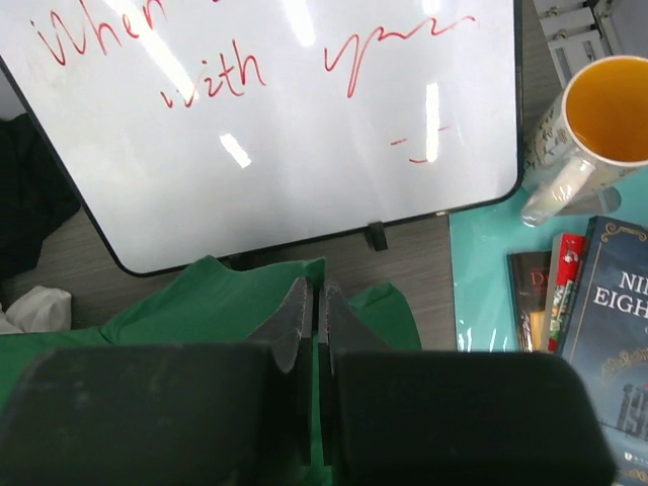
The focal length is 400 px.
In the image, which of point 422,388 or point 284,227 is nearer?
point 422,388

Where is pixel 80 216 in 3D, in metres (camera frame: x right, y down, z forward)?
(-0.295, -0.032, 0.473)

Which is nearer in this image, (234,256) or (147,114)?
(147,114)

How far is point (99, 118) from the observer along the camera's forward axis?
1.144 ft

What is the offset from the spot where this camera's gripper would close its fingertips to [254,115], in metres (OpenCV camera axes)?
(-0.059, -0.128, 0.196)

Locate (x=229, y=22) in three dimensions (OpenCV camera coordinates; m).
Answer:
(-0.076, -0.174, 0.310)

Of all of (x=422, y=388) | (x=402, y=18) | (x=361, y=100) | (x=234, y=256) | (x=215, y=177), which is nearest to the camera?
(x=422, y=388)

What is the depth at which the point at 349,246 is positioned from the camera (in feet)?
1.384

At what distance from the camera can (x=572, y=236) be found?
1.188ft

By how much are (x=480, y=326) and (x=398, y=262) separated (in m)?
0.102

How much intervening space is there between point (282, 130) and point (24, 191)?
0.319m

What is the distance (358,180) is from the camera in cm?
37.2

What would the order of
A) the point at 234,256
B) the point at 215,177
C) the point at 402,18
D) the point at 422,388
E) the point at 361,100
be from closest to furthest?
the point at 422,388
the point at 402,18
the point at 361,100
the point at 215,177
the point at 234,256

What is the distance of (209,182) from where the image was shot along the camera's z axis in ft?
1.233

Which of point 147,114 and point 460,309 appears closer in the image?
point 147,114

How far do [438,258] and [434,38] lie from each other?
0.670 ft

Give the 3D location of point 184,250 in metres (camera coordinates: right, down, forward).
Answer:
(-0.146, 0.008, 0.411)

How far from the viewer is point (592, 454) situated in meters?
0.030

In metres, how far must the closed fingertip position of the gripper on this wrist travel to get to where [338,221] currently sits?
0.246

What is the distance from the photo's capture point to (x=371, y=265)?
0.416 m

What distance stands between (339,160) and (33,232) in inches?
14.48

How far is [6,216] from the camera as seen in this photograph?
1.426 ft

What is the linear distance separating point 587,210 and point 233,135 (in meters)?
0.352

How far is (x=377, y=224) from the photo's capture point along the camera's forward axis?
1.274ft

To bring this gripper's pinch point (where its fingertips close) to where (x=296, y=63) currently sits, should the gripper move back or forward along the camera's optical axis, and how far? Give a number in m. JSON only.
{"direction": "forward", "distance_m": 0.175}

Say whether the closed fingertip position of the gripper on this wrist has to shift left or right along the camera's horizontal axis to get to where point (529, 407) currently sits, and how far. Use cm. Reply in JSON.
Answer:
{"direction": "right", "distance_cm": 1.9}

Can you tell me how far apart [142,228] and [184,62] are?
16.9 centimetres
